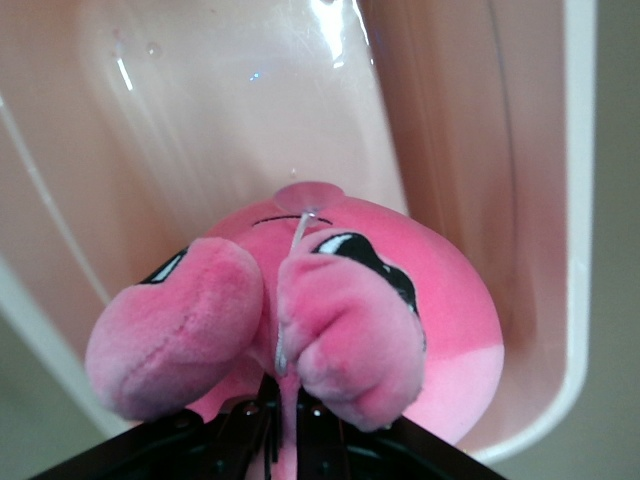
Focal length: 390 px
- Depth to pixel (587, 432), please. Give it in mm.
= 486
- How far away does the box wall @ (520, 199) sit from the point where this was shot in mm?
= 241
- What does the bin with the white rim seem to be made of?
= Smooth, shiny plastic
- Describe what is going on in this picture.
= A black gripper at the bottom of the view is at a pink stuffed toy with black and white patches. The toy is over or in a pale pinkish bin with a white rim. A greyish surface shows outside the bin.
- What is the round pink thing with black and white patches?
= A plush toy
